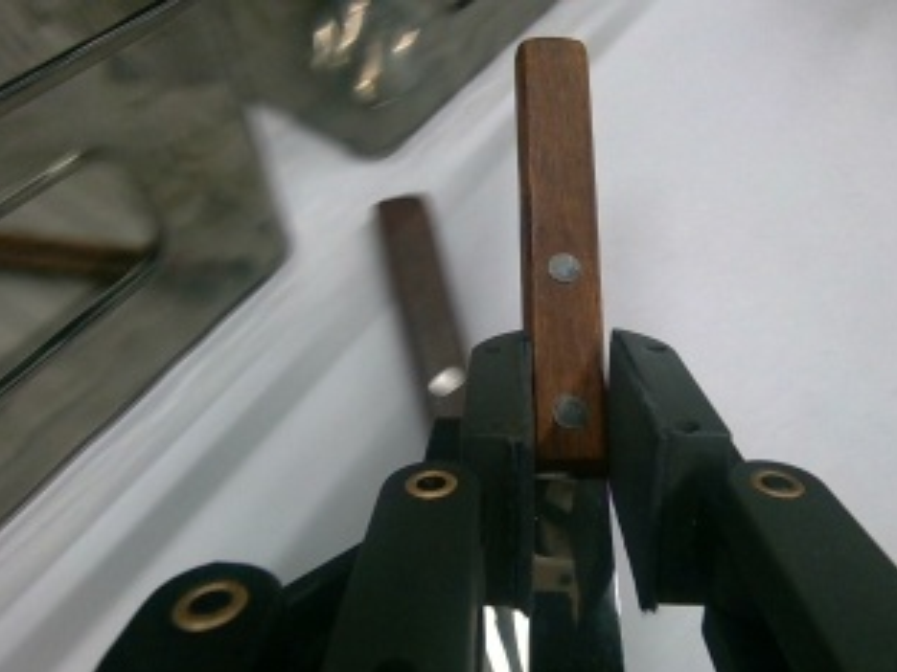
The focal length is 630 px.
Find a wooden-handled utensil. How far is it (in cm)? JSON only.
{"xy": [559, 245], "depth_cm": 10.7}
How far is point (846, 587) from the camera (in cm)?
5.4
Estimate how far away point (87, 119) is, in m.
0.104
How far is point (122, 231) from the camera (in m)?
0.121
